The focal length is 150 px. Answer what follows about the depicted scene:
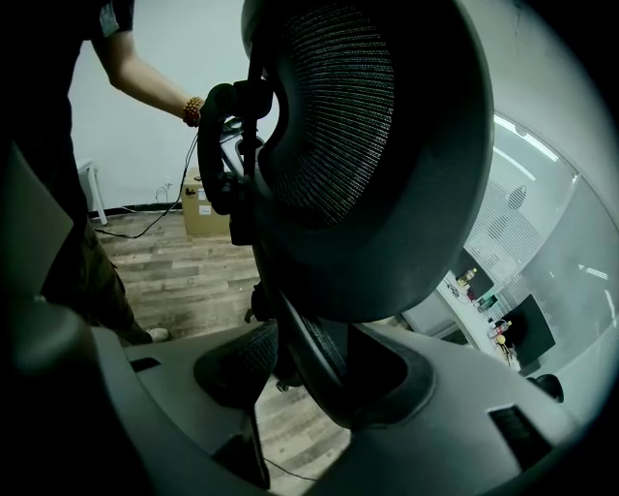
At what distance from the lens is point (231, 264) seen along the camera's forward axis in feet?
4.040

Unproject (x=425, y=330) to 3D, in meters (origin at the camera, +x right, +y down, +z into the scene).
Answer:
(1.319, 0.967, 1.282)

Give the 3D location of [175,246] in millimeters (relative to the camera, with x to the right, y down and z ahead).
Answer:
(-1291, -1, 1108)

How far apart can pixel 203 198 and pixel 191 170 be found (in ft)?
1.304

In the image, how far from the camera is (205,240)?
4.252 feet

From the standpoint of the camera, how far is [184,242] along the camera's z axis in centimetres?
117.6

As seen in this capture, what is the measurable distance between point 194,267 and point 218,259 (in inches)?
8.70

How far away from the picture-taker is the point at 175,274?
940 mm

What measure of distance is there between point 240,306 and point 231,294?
121mm

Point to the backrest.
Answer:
[378,164]

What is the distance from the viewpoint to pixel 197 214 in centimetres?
117.3

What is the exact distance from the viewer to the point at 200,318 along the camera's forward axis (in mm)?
817

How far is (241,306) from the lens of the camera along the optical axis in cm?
100.3

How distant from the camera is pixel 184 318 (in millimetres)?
762

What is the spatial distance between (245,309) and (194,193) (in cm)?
107.1

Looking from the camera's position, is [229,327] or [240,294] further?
[240,294]
